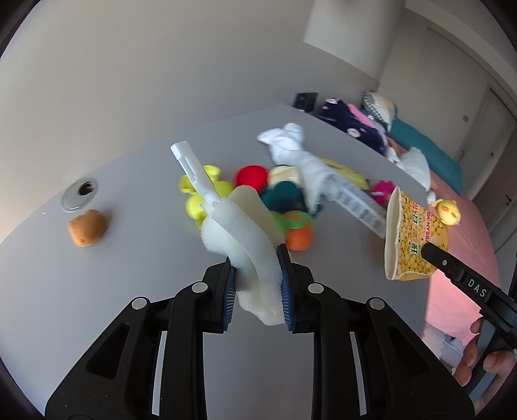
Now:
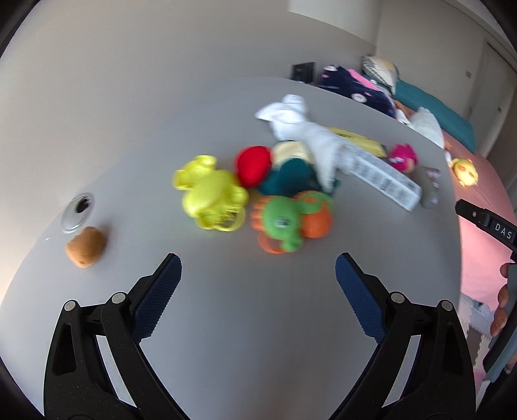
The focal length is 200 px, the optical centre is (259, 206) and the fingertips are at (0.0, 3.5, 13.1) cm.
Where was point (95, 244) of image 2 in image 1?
[98, 227]
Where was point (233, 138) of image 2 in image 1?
[235, 155]
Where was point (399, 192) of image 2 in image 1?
[375, 222]
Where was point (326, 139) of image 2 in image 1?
[317, 168]
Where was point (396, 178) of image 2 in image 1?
[375, 210]
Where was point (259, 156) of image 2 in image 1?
[257, 174]
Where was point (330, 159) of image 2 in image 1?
[317, 186]
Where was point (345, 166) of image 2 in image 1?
[330, 194]
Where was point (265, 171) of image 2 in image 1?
[260, 188]
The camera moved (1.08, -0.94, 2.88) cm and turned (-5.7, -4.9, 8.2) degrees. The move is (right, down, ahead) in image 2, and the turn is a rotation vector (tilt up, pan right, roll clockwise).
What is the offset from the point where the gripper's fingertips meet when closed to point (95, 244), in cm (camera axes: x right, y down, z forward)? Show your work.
In image 1: (98, 227)
Lens distortion: too large to triangulate
Estimated depth ≈ 14.3 cm
Right of the camera ≈ -16.0 cm
Down from the camera ≈ 3.8 cm
Offset = (right, down, depth) - fingertips = (-16.0, 3.8, 14.3) - (0.0, 3.5, 13.1) = (-16.0, 0.3, 1.2) cm
Between the fingers? no
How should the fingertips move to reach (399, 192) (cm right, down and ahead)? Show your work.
In image 1: (375, 222)
Lens distortion: too large to triangulate
Estimated depth ≈ 20.3 cm
Right of the camera ≈ 17.3 cm
Down from the camera ≈ -1.7 cm
Offset = (right, down, depth) - fingertips = (17.3, -1.7, 20.3) - (0.0, 3.5, 13.1) = (17.3, -5.2, 7.2) cm
Between the fingers? no
